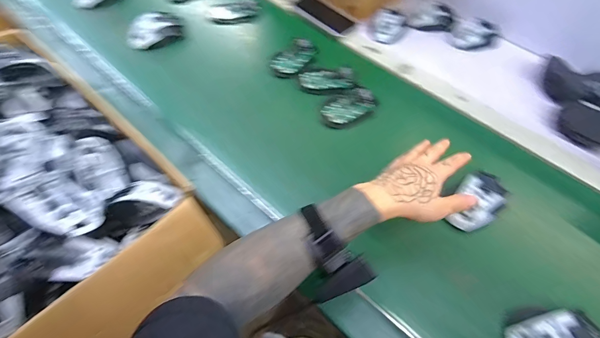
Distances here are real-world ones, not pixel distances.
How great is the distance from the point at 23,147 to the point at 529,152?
0.818m

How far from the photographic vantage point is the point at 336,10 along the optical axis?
75.8 cm

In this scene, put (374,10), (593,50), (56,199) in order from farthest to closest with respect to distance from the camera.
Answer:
1. (593,50)
2. (374,10)
3. (56,199)

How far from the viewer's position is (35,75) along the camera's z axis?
1.611 ft

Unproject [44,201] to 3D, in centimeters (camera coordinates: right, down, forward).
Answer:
(-33.9, 4.4, 41.6)

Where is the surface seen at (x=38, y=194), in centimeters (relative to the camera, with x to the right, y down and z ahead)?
(-35.0, 3.4, 42.0)

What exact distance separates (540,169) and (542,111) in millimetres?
156

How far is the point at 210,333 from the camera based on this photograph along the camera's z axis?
23.8 cm

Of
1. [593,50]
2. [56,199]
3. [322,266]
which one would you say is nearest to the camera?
[322,266]

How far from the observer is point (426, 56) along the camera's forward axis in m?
0.717

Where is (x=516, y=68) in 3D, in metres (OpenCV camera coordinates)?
(0.471, -0.218, 0.683)

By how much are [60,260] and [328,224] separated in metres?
0.325

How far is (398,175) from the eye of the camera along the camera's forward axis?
14.55 inches

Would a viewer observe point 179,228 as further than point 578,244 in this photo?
No

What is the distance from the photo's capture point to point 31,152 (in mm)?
446

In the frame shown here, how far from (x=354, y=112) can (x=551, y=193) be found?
35.7cm

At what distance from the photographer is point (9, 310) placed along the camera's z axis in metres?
0.332

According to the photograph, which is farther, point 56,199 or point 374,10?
point 374,10

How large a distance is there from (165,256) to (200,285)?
157mm

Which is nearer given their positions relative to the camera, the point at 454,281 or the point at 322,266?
the point at 322,266

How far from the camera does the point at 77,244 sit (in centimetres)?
39.3

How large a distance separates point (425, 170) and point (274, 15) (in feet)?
1.782

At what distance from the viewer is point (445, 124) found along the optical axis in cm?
60.7
